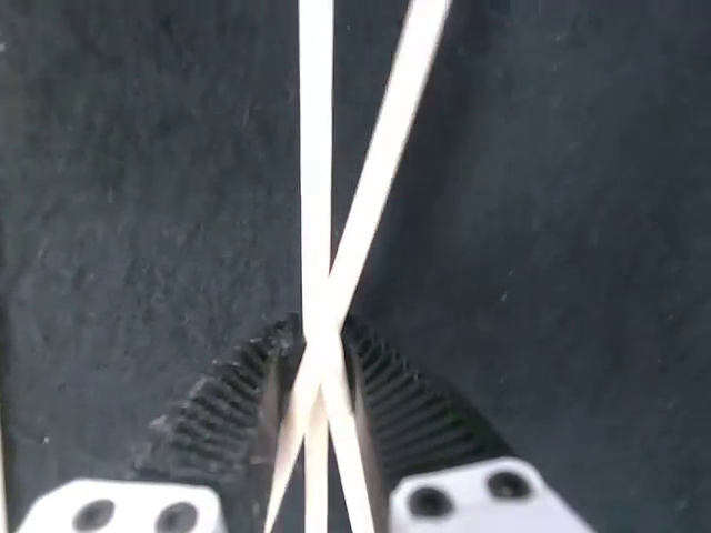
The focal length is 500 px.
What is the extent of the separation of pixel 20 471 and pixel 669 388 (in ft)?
0.660

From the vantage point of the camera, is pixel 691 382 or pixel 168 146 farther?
pixel 691 382

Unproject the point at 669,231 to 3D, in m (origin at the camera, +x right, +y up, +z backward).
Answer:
(0.093, 0.008, -0.147)

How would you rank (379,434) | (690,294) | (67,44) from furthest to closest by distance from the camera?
(690,294) > (67,44) > (379,434)

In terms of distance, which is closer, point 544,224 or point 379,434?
point 379,434

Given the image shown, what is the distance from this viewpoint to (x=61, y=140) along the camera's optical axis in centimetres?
13.2

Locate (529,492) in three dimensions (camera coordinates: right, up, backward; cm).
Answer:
(2.7, -3.5, -7.6)

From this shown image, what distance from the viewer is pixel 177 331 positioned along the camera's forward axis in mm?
145

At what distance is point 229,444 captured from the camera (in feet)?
0.290

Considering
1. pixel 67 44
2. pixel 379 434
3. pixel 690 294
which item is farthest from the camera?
pixel 690 294

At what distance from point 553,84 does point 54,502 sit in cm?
14.2

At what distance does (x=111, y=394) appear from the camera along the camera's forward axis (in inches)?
5.84

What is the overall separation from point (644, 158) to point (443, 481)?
11.2 centimetres

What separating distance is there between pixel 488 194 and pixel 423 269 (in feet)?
0.090

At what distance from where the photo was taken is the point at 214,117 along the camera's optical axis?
132 mm

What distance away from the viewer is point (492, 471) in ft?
0.260

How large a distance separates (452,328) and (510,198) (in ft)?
0.135

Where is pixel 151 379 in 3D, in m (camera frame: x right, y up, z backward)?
(-0.058, -0.035, -0.148)

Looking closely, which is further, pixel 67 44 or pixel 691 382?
pixel 691 382

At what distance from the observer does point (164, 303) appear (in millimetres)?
143

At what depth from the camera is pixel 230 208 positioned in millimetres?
138

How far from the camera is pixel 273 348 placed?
11.6 centimetres

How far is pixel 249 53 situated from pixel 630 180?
0.110 m
